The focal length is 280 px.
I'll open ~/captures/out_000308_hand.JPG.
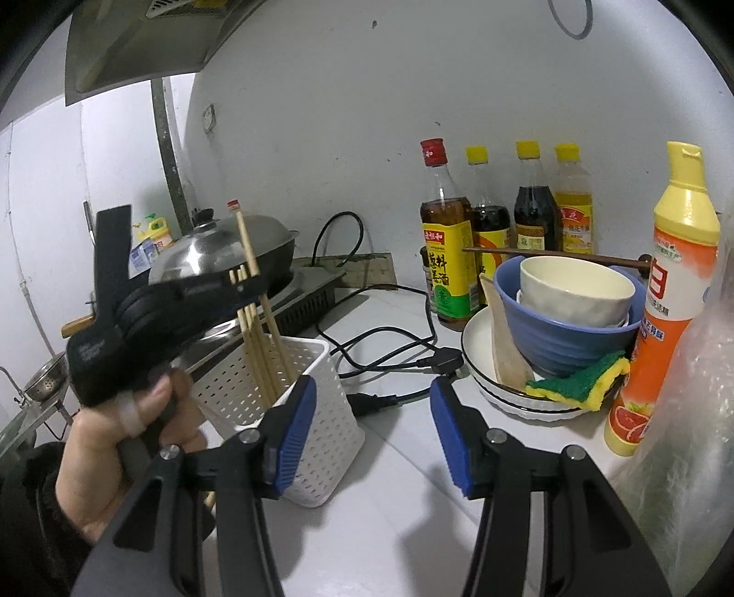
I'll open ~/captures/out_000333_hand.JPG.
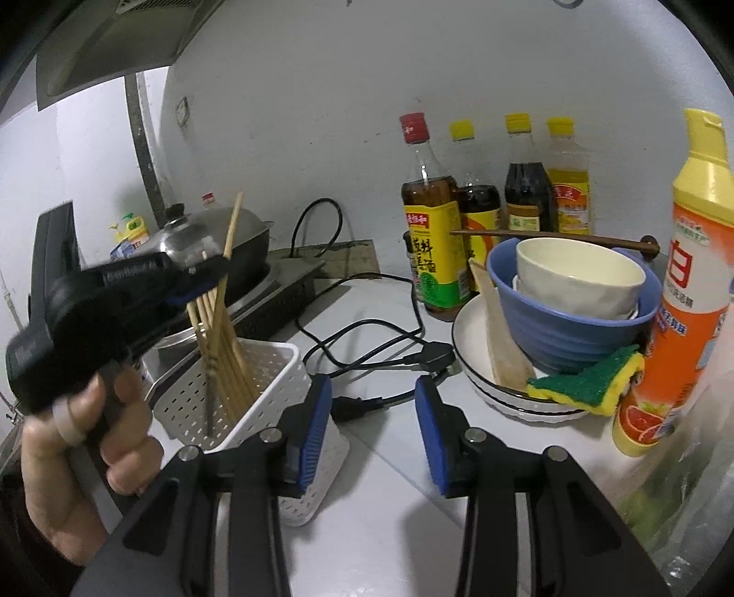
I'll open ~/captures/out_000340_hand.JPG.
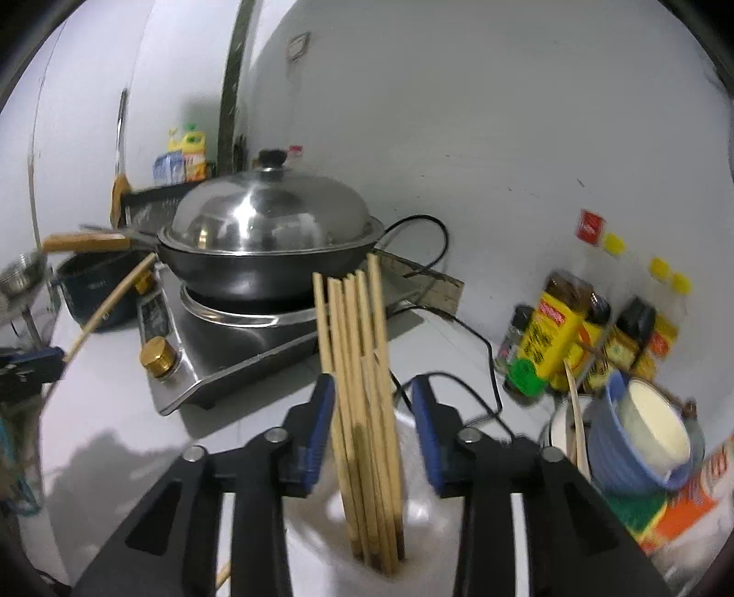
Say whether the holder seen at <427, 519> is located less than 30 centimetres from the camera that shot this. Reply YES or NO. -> YES
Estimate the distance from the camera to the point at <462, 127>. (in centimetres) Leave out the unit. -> 38.6
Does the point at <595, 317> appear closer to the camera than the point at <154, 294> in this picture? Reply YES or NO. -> YES
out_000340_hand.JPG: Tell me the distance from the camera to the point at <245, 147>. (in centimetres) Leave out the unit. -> 84.9
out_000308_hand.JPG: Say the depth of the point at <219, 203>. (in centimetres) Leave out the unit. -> 86.8
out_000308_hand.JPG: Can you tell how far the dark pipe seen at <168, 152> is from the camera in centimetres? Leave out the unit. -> 80.1
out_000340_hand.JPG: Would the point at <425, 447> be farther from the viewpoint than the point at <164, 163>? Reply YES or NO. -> NO
